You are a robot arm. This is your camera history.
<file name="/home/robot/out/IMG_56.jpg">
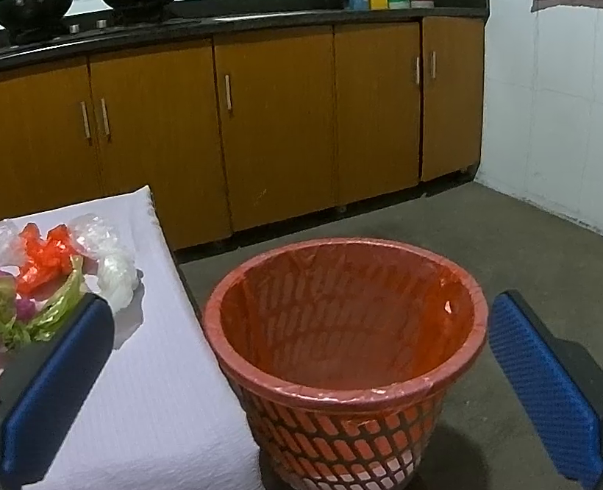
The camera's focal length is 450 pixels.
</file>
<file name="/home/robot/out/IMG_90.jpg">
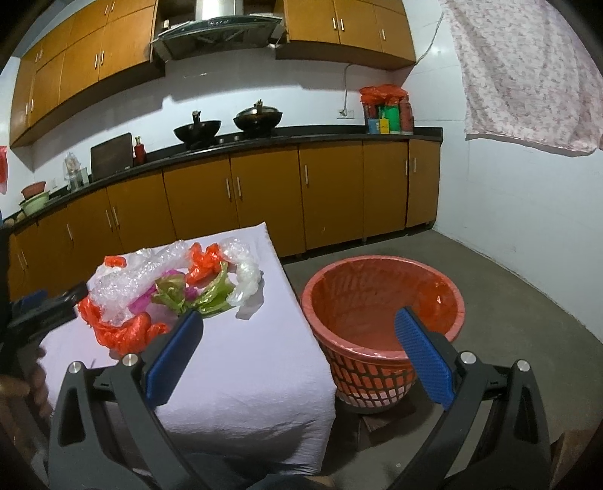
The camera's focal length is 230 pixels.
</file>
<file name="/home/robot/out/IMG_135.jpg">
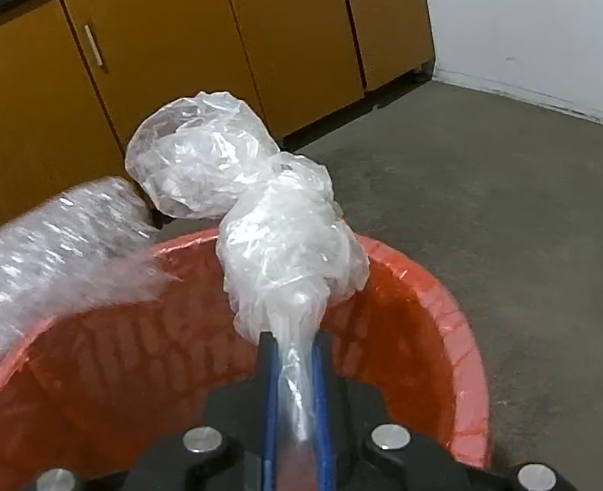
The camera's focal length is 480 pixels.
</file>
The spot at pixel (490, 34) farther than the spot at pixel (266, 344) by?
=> 1.26 metres
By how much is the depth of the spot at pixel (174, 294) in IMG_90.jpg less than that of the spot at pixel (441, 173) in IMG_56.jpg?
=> 1.53 metres
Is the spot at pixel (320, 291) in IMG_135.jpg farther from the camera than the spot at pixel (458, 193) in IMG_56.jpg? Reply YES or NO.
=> NO
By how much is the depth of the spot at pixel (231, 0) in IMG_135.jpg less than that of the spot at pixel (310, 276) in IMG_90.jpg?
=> 0.22 metres
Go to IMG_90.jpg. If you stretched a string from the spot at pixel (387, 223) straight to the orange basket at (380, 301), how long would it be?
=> 1.20 metres
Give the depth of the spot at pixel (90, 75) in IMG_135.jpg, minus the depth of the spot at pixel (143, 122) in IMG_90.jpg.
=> -0.27 metres
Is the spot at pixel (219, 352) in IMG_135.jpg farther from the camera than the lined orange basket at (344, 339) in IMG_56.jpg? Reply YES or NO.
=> NO
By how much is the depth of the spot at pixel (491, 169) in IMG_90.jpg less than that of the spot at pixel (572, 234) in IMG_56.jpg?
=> 0.41 metres
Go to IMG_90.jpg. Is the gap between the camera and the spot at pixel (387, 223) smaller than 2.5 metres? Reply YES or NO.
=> YES
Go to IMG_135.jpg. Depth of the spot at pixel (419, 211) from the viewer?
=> 1.11 metres
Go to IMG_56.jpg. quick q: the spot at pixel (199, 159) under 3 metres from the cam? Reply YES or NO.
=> YES
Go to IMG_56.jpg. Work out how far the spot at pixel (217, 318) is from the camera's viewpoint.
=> 0.43 metres
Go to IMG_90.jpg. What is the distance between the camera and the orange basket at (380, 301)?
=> 0.50 metres
